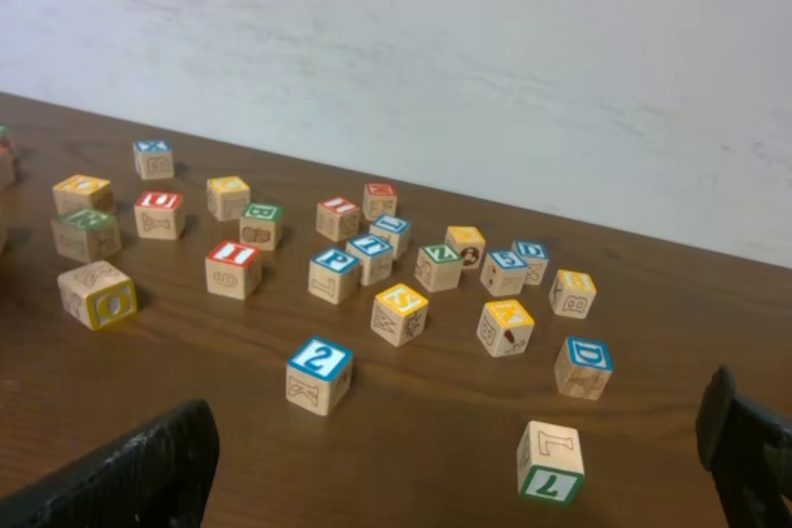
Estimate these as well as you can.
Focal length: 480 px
(1) Is the gripper opening of 72mm wide enough to fit around the yellow-faced cube seen at (x=399, y=313)?
Solution: yes
(2) If the robot picked up the green-lettered cube seen at (x=260, y=223), which horizontal direction would it need to carry it to reach the yellow-faced cube seen at (x=399, y=313)?
Solution: right
(3) In this photo, which way must the green-lettered cube seen at (x=260, y=223) travel vertically to reach the yellow-faced cube seen at (x=399, y=313): up or down?
Solution: down
